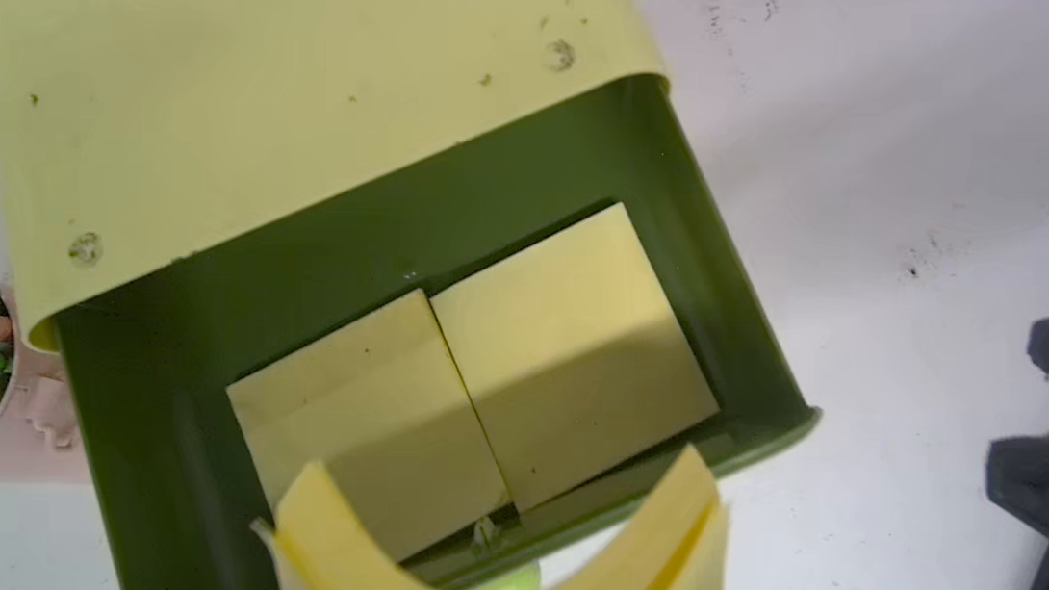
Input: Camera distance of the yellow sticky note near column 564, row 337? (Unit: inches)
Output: Its depth is about 8.9 inches.
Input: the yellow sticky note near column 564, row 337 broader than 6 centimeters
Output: Yes
